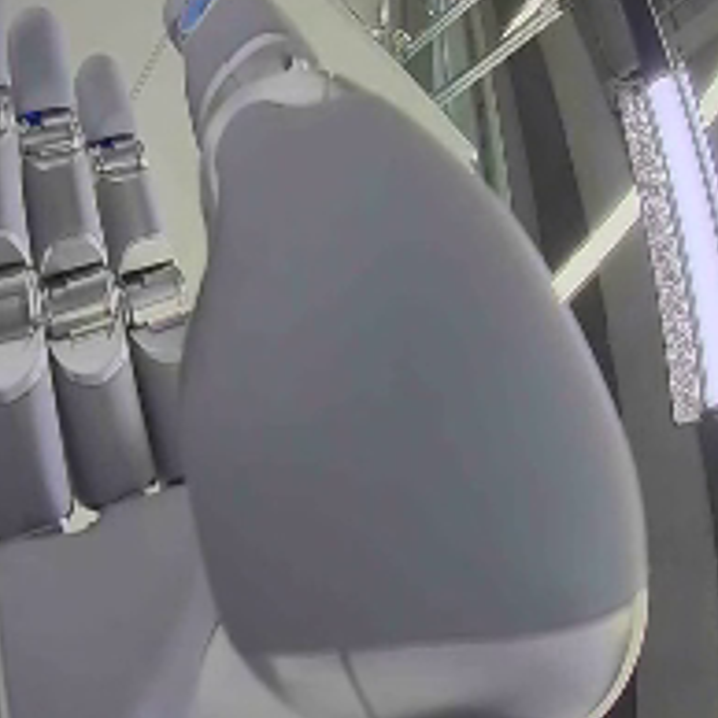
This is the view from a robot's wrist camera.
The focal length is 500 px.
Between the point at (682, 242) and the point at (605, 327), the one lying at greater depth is the point at (605, 327).
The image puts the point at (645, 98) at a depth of 62.3 cm.
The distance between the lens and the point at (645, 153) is 62.8 cm.
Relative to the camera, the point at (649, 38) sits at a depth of 61.3 cm.
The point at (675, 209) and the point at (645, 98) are 13.2 cm apart.
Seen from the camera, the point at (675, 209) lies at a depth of 60.8 cm.
